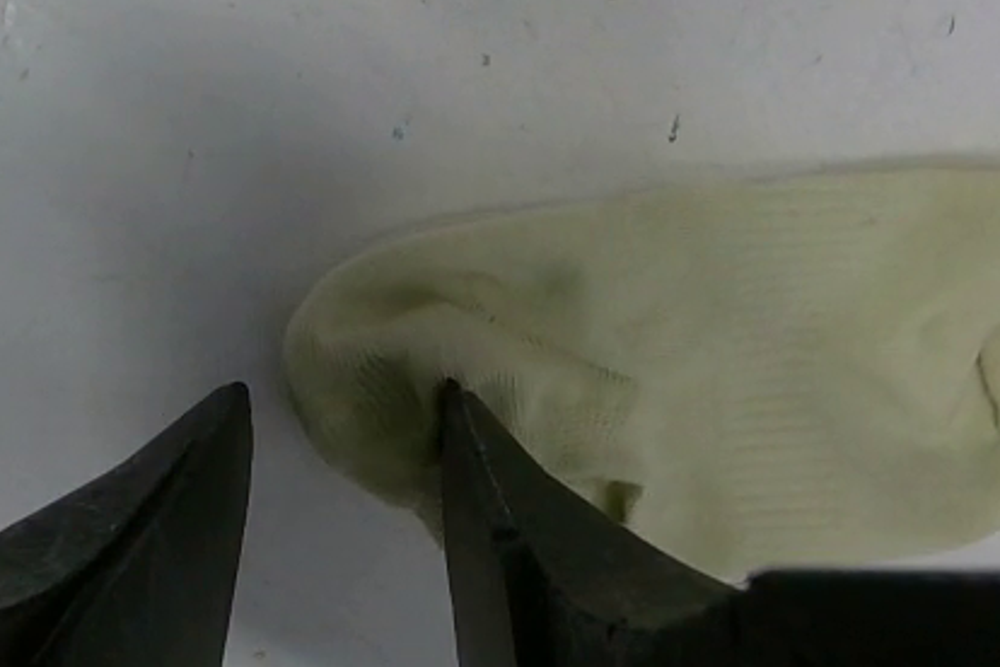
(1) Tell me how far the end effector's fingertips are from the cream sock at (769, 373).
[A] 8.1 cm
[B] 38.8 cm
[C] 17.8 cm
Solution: [A]
